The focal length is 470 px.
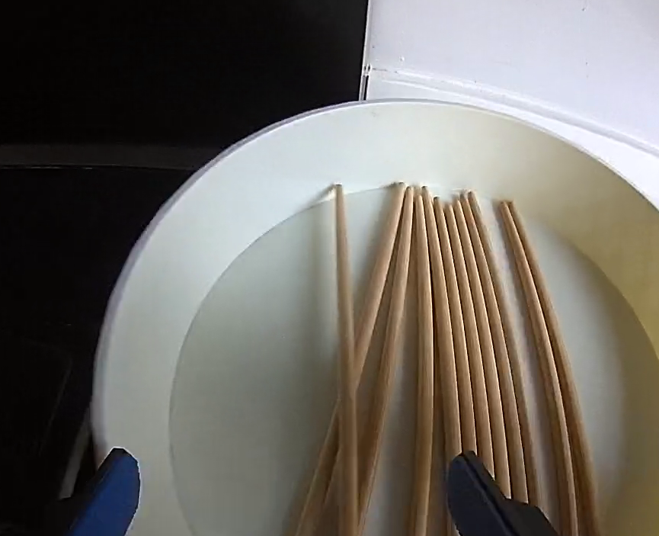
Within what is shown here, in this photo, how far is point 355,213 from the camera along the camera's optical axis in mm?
256

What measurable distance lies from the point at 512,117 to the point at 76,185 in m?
0.285

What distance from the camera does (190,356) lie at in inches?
7.86

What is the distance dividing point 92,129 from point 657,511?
0.418 meters

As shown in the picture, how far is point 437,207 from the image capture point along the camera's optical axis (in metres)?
0.259

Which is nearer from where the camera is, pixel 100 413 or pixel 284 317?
pixel 100 413

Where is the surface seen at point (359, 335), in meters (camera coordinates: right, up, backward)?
(0.013, -0.030, -0.209)

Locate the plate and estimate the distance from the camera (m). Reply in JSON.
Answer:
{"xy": [142, 357], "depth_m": 0.164}

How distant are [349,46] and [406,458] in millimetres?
207

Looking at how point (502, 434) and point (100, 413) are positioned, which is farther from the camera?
point (502, 434)

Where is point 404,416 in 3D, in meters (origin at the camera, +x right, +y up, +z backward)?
(0.033, -0.062, -0.190)

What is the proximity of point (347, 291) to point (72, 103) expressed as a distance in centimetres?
23.2

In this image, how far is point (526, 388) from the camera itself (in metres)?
0.202

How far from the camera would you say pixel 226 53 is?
24.5cm

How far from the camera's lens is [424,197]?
0.860ft

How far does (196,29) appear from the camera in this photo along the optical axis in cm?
23.2

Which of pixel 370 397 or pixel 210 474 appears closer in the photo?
pixel 210 474

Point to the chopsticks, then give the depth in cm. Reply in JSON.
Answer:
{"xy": [446, 418], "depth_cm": 18.6}

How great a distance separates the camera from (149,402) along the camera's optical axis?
16.5 cm
